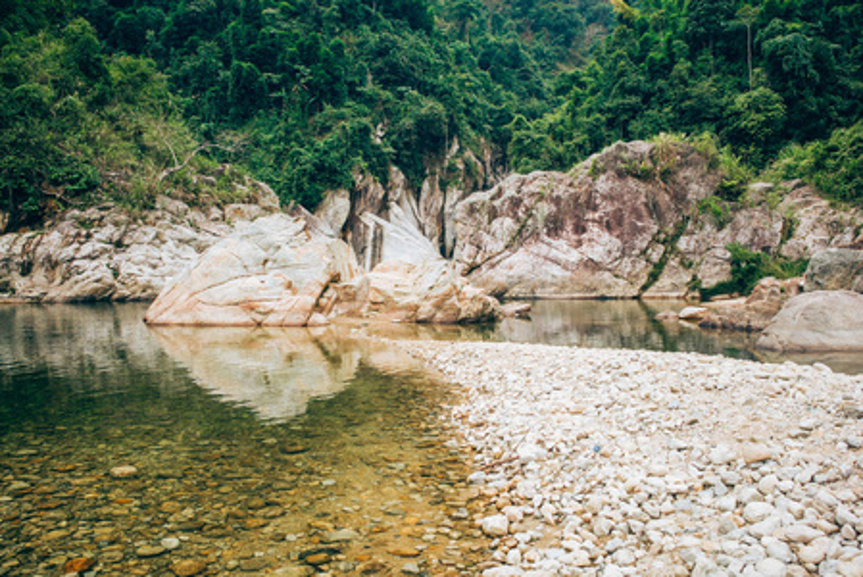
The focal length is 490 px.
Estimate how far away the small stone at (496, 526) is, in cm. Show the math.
Opposite edges: (480, 525), (509, 525)
Physical size ≈ 25.8 cm
Apparent size = 509 - 480 = 29 px
Distance from the camera = focal length × physical size / apparent size = 490 × 25.8 / 29 = 435.9 cm
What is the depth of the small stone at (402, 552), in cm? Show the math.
Opposite edges: (388, 551), (420, 551)
Physical size ≈ 27.3 cm
Apparent size = 420 - 388 = 32 px
Distance from the camera = focal length × physical size / apparent size = 490 × 27.3 / 32 = 418.0 cm
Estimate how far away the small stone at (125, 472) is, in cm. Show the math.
Opposite edges: (109, 472), (137, 470)
Physical size ≈ 32.0 cm
Apparent size = √((137 - 109)² + (472 - 470)²) = 28 px
Distance from the camera = focal length × physical size / apparent size = 490 × 32.0 / 28 = 560.0 cm
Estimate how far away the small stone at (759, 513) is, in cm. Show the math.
Opposite edges: (743, 510), (772, 510)
Physical size ≈ 23.3 cm
Apparent size = 772 - 743 = 29 px
Distance from the camera = focal length × physical size / apparent size = 490 × 23.3 / 29 = 393.7 cm
